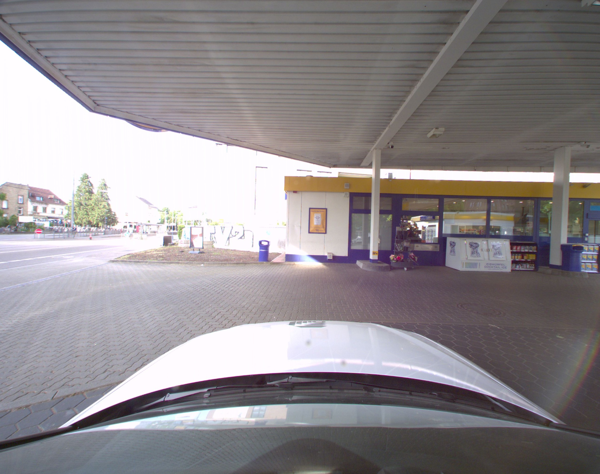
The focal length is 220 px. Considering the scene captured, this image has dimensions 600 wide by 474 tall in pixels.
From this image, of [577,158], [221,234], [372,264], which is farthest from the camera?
[221,234]

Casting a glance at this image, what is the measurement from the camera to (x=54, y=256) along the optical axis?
13.4 meters

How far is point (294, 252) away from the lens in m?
9.40

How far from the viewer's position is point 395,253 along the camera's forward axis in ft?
27.8

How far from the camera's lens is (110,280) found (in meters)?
7.12

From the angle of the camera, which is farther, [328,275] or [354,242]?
[354,242]

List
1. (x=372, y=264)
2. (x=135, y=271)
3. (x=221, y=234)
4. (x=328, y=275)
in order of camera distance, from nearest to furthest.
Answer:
(x=328, y=275) < (x=372, y=264) < (x=135, y=271) < (x=221, y=234)

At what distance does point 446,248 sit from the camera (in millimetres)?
9179

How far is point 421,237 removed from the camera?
37.0 ft

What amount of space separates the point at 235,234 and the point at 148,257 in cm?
636

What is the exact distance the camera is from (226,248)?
17.7 meters

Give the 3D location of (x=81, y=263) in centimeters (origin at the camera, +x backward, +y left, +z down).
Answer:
(-1131, 1123, 136)

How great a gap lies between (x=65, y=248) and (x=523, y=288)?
27.2 m

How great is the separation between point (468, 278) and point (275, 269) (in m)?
6.36

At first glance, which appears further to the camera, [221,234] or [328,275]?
[221,234]

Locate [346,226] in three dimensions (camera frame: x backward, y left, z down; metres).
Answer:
(-9.31, -1.77, -0.38)

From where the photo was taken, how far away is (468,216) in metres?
13.6

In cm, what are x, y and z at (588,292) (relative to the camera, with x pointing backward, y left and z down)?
(-583, -738, 146)

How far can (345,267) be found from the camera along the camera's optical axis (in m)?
8.46

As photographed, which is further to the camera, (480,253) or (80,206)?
(80,206)

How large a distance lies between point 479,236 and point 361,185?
521 centimetres

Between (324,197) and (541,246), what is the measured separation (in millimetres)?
8991

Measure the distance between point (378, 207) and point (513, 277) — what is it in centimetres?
473
